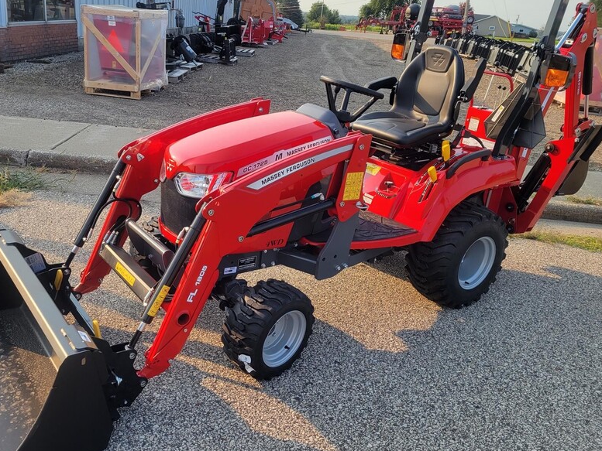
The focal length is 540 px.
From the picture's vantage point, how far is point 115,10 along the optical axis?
8.58 m

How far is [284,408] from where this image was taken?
2.63 m

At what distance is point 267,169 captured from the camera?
2.49 m

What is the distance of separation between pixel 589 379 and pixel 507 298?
0.90 m

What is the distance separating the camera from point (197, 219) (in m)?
2.35

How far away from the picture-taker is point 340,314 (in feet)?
11.5

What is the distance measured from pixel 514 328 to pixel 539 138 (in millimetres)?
1328

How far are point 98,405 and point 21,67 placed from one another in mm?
10287

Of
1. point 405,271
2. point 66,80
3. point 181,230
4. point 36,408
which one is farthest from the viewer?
point 66,80

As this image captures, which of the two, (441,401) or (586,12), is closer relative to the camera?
(441,401)

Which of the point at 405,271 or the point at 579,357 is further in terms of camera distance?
the point at 405,271

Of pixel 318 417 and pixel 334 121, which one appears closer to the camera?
pixel 318 417

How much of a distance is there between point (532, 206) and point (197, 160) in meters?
2.91

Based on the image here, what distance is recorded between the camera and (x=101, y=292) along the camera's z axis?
3.35 metres

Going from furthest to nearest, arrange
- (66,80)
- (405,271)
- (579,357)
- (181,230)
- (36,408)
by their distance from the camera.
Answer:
1. (66,80)
2. (405,271)
3. (579,357)
4. (181,230)
5. (36,408)

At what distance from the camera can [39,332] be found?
2.56 meters

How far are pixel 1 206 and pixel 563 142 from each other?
462cm

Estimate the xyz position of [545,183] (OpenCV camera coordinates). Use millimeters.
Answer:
(1949, -338, 4348)

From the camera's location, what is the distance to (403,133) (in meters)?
3.44

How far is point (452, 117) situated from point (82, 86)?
26.1 ft

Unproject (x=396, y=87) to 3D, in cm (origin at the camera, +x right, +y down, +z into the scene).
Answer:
(73, -107, 411)

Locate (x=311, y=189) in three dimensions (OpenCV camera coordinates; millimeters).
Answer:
(58, -195, 2915)

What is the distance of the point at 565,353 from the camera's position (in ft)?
11.2
